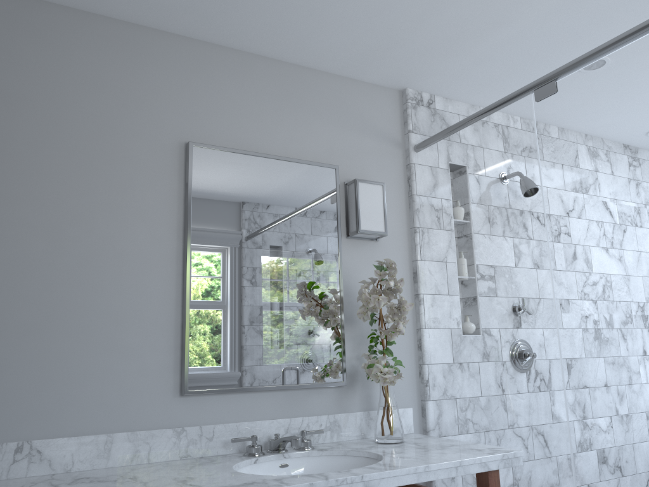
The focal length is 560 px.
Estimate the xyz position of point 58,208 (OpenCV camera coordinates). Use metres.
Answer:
(-0.94, -0.12, 1.98)

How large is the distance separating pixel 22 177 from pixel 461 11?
69.1 inches

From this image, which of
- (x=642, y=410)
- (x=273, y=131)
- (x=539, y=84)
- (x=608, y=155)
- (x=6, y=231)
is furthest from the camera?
(x=608, y=155)

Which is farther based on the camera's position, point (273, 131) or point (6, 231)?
point (273, 131)

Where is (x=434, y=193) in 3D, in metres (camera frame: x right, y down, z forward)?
(1.26, -0.58, 6.45)

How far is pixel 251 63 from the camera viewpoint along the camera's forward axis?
2.48 meters

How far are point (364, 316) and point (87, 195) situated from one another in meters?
1.15

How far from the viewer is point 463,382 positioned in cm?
506

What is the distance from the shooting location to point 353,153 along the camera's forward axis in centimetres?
266

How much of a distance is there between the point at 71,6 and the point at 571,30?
2022mm

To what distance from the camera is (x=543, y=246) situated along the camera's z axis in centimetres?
554

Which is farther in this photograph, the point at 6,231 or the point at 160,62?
the point at 160,62

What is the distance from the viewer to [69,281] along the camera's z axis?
1949 mm

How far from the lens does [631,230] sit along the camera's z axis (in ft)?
18.3

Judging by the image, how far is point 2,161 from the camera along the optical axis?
6.29 feet

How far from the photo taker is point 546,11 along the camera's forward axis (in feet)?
7.38

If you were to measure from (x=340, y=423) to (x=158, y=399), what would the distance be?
0.75 meters

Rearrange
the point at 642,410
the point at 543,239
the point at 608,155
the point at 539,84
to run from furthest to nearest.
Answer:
the point at 608,155
the point at 543,239
the point at 642,410
the point at 539,84

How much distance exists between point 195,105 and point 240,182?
367mm

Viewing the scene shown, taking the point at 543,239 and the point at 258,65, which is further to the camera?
the point at 543,239

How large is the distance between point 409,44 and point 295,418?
1.66m

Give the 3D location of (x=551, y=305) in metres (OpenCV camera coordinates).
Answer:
(2.08, 0.57, 5.17)

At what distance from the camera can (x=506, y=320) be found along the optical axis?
205 inches
